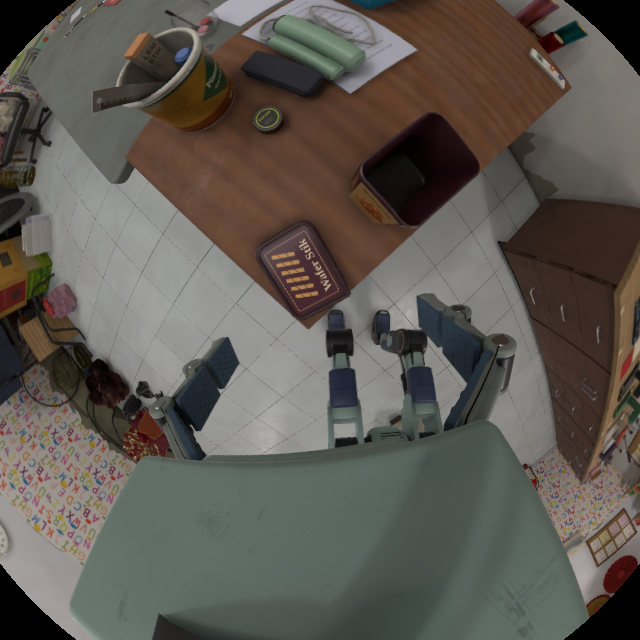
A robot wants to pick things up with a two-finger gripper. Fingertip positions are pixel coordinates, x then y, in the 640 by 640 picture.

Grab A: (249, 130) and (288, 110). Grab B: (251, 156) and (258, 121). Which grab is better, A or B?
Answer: A

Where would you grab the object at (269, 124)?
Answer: [[251, 131], [288, 112]]

